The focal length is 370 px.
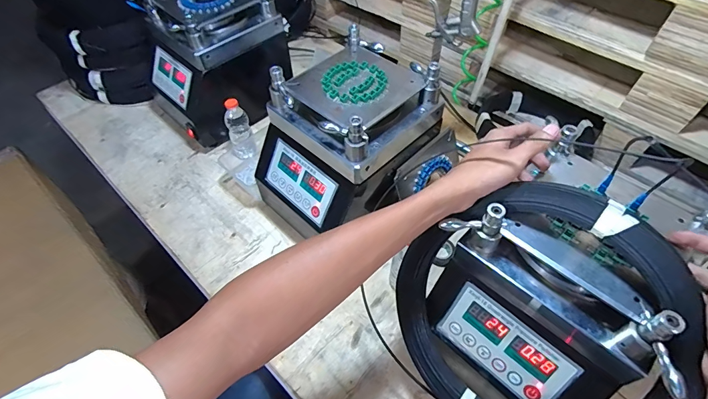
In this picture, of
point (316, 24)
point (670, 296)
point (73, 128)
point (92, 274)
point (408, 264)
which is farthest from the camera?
point (316, 24)

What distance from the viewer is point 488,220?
1.371ft

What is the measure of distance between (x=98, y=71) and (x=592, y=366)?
3.881 ft

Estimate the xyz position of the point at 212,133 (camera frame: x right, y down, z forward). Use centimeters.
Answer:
(-37.5, -17.5, 99.3)

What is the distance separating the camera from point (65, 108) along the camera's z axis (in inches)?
40.00

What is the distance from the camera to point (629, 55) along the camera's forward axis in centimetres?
74.5

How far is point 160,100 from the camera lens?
3.360ft

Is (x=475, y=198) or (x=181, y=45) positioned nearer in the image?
(x=475, y=198)

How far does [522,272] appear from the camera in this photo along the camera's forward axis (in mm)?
426

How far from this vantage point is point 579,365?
41.6 centimetres

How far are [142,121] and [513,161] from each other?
93.2 cm

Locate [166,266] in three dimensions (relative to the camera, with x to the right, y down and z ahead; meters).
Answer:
(-0.789, 0.283, 1.575)

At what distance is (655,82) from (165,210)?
103.5cm

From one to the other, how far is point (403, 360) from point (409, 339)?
115mm

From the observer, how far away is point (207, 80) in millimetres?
806

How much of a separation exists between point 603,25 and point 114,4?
1197 millimetres

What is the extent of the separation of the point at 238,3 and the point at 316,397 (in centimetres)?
78.2

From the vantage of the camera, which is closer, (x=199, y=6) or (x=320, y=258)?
(x=320, y=258)

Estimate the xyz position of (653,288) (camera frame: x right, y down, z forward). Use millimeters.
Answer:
(282, 84, 350)

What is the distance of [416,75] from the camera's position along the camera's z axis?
23.87 inches

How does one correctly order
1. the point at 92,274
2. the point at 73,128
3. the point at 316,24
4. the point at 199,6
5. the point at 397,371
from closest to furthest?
1. the point at 397,371
2. the point at 199,6
3. the point at 92,274
4. the point at 73,128
5. the point at 316,24

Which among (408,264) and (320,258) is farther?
(408,264)

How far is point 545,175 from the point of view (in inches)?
18.74
